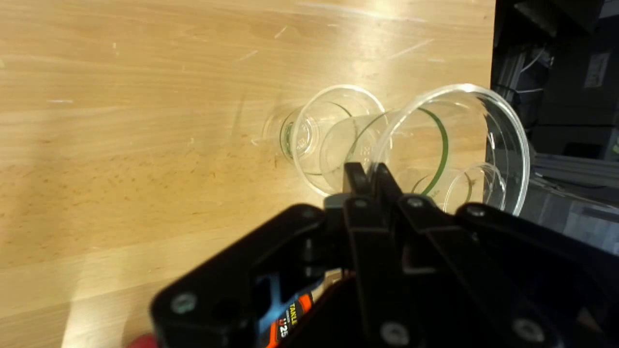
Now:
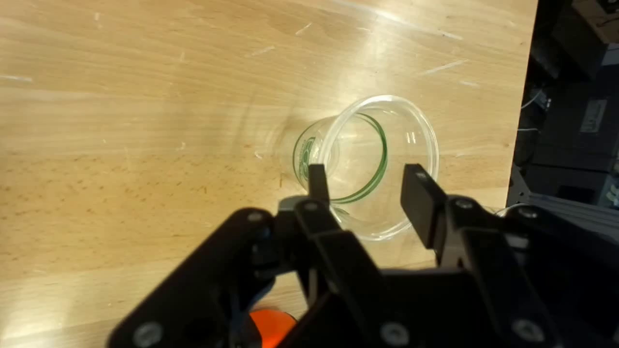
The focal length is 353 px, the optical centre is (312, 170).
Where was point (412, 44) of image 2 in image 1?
[379, 32]
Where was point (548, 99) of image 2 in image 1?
[551, 58]
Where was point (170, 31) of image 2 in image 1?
[172, 50]
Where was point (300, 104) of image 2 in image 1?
[284, 96]
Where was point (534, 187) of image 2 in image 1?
[540, 147]
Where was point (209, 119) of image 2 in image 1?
[211, 117]
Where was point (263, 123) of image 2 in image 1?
[255, 115]
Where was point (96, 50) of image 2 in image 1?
[116, 72]
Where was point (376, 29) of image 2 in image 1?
[345, 23]
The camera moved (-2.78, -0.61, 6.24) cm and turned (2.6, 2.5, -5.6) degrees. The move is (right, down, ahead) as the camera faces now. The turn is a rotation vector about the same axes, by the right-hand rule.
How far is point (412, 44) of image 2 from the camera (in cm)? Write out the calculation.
Match in image 1: (379, 32)
Lens distortion: small
With the camera's turn undone = (379, 32) rotated by (-2.6, -2.5, 5.6) degrees = (374, 57)
Disparity in x = 374 - 412 = -38 px
Pixels from centre = 374 - 312 = 62 px
Depth = (focal length · move right - pixels from centre · move ahead) / disparity = (353 · (-2.78) - 62 · 6.24) / (-38) = (-981.34 - 386.88) / (-38) = -1368.22 / (-38) = 36.0 cm
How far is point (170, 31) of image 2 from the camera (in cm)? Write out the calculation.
Match in image 1: (172, 50)
Lens distortion: small
With the camera's turn undone = (172, 50) rotated by (-2.6, -2.5, 5.6) degrees = (168, 52)
Disparity in y = 52 - 31 = 21 px
Pixels from centre = 52 - 170 = -118 px
Depth = (focal length · move down - pixels from centre · move ahead) / disparity = (353 · (-0.61) - (-118) · 6.24) / 21 = (-215.33 - (-736.32)) / 21 = 520.99 / 21 = 24.8 cm
